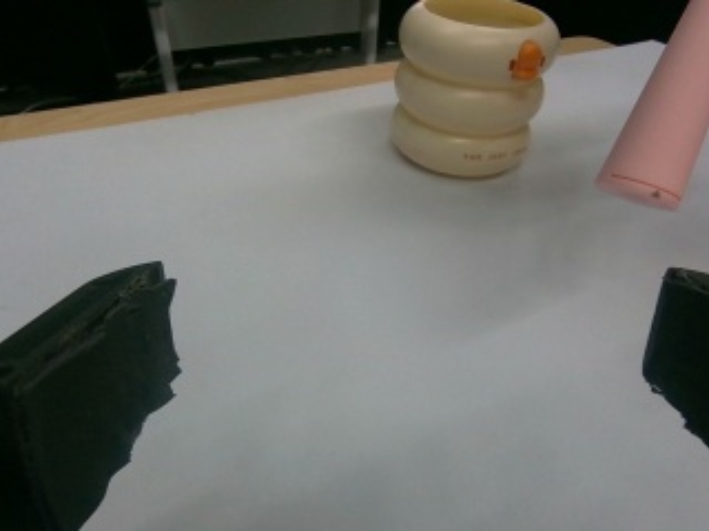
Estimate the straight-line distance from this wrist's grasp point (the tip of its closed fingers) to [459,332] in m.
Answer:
0.128

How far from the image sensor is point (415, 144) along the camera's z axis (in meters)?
0.334

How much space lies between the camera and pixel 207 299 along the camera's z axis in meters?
0.242

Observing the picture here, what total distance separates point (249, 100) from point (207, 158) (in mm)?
144

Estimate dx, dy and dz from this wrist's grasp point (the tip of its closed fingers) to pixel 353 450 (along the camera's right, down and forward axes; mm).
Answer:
(-12, 64, 73)

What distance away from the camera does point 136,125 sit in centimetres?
37.8

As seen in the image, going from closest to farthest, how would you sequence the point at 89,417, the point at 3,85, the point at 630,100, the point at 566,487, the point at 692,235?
1. the point at 89,417
2. the point at 566,487
3. the point at 692,235
4. the point at 630,100
5. the point at 3,85

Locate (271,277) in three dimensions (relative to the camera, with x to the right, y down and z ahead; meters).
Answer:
(-0.044, 0.006, 0.256)

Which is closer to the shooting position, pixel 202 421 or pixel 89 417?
pixel 89 417

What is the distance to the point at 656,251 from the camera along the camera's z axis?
0.942ft

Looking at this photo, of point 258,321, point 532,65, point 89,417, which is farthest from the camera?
point 532,65

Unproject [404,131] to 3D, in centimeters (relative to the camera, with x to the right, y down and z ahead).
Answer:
(3.5, -9.4, 33.8)

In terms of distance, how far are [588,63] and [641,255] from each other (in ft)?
1.159

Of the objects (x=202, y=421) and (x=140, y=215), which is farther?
(x=140, y=215)

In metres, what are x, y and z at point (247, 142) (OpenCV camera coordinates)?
(-0.081, -0.092, 0.363)

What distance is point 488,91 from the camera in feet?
0.973

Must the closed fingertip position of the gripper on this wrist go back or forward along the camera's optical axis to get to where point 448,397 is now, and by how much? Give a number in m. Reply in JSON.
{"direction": "forward", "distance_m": 0.092}

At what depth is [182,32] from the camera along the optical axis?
5.164ft

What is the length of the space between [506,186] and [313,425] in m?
0.222

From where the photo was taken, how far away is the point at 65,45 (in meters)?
1.484

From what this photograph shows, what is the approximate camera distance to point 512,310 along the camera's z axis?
0.245m

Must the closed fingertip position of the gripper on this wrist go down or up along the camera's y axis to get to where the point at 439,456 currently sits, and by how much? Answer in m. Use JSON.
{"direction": "down", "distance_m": 0.067}

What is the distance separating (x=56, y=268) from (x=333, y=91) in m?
0.284

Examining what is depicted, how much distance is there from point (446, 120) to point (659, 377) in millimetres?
253

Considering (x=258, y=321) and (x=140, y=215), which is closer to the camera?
(x=258, y=321)

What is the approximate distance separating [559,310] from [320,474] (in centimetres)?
14.7

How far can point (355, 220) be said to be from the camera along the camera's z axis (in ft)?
0.974
